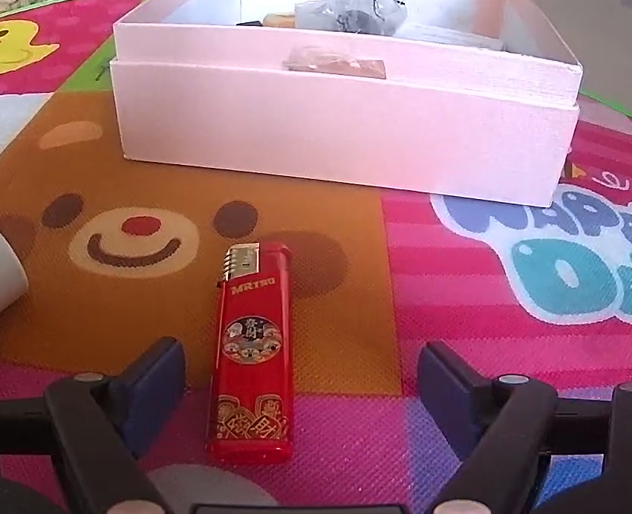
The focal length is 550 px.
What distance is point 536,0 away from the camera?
2.862 feet

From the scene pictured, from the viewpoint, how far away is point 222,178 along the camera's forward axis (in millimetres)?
245

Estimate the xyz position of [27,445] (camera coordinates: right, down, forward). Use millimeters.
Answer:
(-49, 33, 81)

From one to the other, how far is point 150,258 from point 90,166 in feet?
0.260

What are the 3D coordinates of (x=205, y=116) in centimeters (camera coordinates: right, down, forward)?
(-4.8, -6.1, 23.1)

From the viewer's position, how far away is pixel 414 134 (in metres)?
0.222

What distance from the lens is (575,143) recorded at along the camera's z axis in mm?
297

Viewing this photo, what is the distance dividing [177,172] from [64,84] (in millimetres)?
144

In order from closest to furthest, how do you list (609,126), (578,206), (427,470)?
(427,470) < (578,206) < (609,126)

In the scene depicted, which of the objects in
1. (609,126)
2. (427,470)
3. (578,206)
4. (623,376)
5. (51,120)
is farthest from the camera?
(609,126)

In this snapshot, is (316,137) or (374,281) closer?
(374,281)

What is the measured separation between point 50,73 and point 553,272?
33.4 cm

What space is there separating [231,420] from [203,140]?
14.0 centimetres

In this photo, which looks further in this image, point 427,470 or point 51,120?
point 51,120

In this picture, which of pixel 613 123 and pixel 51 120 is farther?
pixel 613 123

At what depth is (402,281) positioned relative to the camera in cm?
20.0

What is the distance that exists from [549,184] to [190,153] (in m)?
0.162

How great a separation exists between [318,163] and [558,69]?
0.110m

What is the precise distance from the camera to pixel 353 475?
0.142 meters

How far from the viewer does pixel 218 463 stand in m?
0.143

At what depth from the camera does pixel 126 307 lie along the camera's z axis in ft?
0.607

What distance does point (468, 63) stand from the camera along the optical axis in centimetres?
20.1

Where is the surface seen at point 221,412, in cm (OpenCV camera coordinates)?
(-2.5, 4.2, 14.4)
